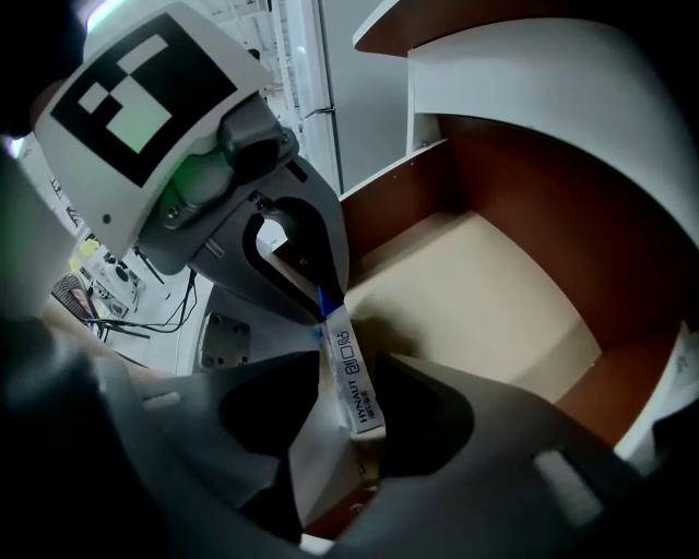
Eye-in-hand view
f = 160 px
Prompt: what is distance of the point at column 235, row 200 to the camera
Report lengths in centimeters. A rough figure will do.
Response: 8

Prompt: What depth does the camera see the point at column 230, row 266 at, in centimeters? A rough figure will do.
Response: 9

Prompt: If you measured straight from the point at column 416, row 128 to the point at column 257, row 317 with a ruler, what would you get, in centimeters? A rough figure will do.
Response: 27

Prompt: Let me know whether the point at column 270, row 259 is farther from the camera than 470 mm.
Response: no

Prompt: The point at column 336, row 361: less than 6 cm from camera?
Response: no

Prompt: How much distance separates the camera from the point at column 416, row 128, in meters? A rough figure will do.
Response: 0.15

